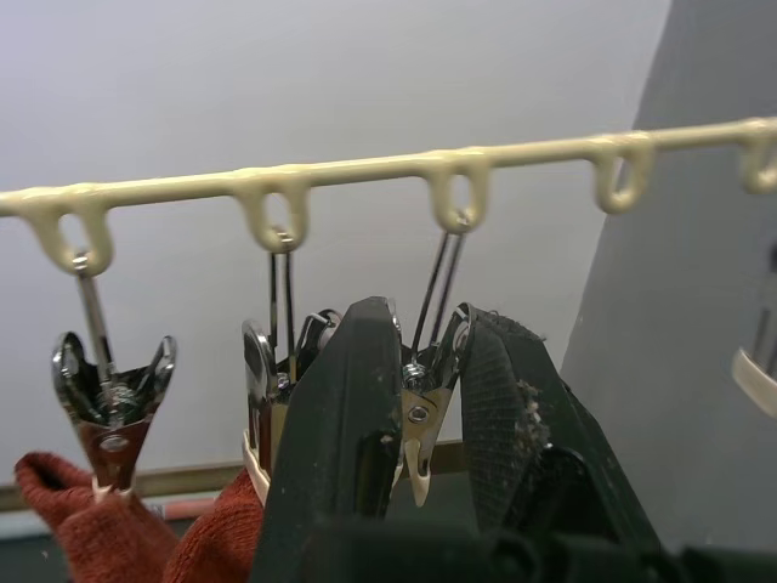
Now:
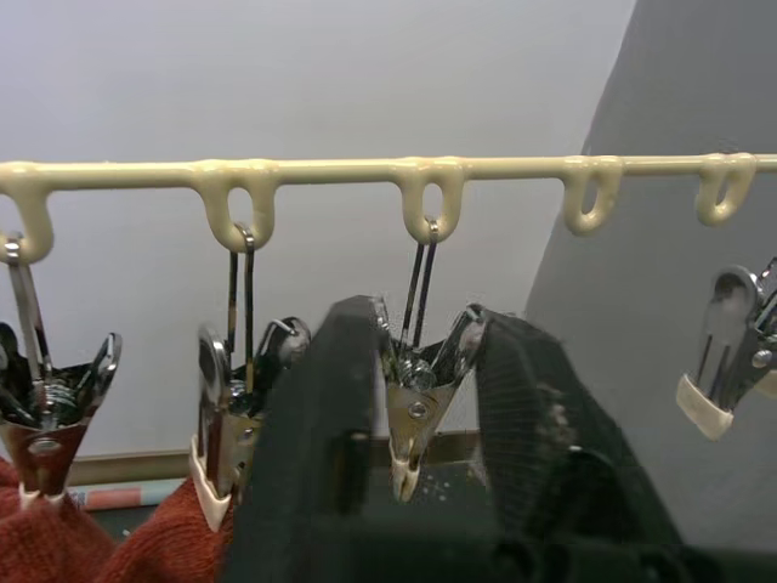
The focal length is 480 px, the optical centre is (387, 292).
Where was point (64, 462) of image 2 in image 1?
[131, 457]
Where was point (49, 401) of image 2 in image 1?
[114, 402]
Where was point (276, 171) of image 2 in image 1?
[308, 174]
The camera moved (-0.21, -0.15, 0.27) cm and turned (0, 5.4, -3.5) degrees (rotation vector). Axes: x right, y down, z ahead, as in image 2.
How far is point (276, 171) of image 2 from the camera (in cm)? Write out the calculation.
Same point in image 1: (308, 174)
Lens distortion: small
With the camera's turn undone = (308, 174) rotated by (0, -5.4, 3.5) degrees = (268, 166)
Shift in x = 268 − 276 = -8 px, too small to triangulate
Depth by eye ≈ 11.1 cm
